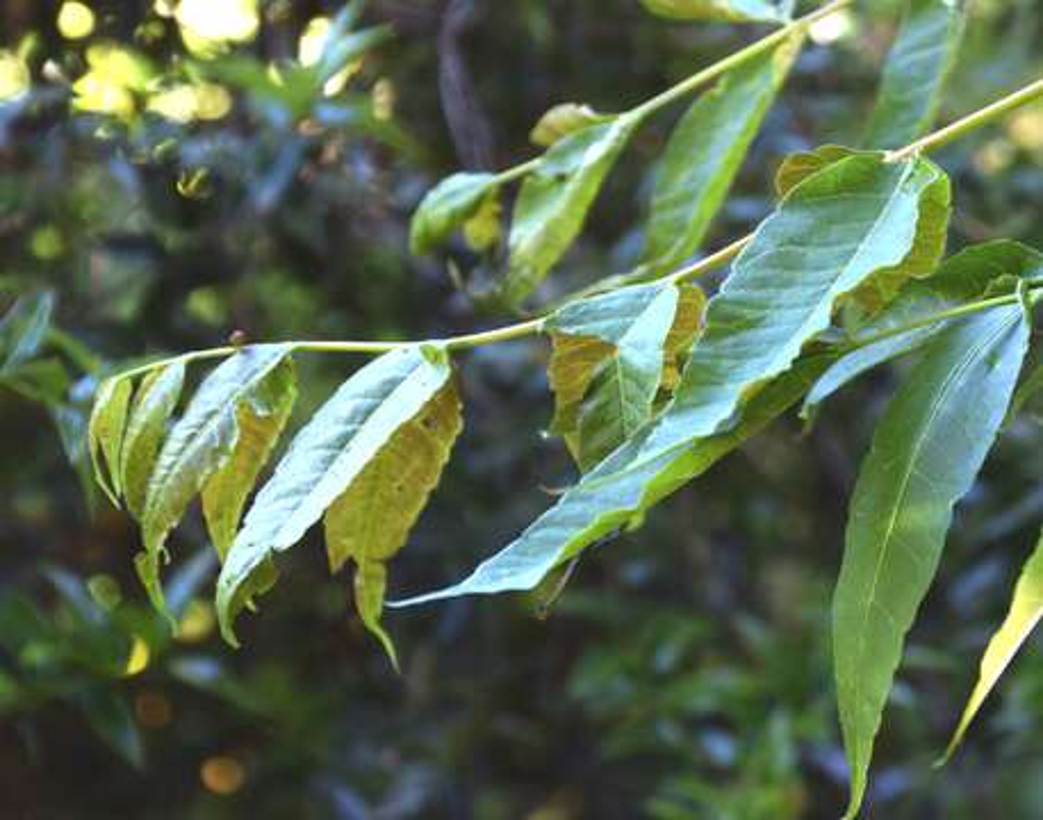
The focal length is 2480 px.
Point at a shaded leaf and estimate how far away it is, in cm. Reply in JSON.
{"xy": [734, 349], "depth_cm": 45.1}
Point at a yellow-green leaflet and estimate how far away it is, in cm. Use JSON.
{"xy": [326, 465], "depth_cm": 47.7}
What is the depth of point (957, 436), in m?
0.459
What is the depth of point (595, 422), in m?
0.490
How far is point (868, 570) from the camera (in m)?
0.458
